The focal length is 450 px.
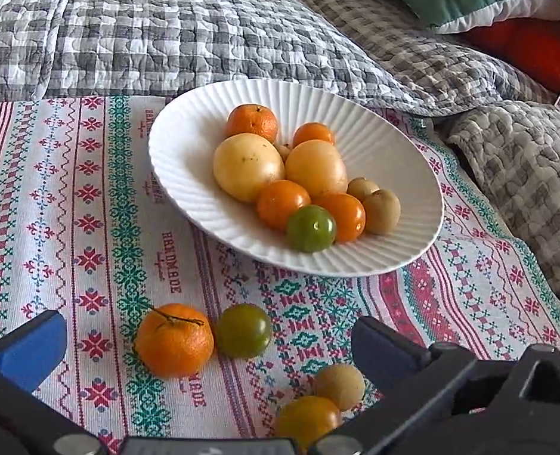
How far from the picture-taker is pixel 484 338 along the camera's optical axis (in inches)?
10.93

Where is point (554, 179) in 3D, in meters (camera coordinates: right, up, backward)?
(0.269, 0.043, -0.370)

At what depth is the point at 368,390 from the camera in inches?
9.31

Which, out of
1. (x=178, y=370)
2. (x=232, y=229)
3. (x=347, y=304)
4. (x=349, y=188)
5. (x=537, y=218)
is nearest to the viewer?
(x=178, y=370)

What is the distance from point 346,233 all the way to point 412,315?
0.074 m

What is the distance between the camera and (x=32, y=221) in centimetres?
24.8

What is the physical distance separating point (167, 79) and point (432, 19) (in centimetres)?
35.7

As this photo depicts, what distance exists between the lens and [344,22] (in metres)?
0.615

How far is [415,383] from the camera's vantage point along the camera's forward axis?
8.3 cm

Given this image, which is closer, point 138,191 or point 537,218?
point 138,191

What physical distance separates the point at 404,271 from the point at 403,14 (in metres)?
0.507

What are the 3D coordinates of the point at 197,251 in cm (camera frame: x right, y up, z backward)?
(-5.0, -1.5, -26.7)

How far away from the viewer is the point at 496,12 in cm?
50.0

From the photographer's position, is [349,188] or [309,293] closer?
[309,293]

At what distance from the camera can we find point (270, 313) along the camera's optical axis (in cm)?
25.8

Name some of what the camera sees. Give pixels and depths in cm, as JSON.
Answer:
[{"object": "white ribbed plate", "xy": [187, 165], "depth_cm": 29.0}, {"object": "checked quilt", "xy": [32, 16], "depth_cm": 33.0}, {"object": "mandarin", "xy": [175, 341], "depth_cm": 20.0}, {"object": "green tomato", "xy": [244, 330], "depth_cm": 22.2}, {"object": "small brown fruit", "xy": [339, 387], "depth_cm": 21.2}]

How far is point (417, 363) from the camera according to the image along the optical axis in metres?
0.102

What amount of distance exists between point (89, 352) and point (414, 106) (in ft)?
1.229
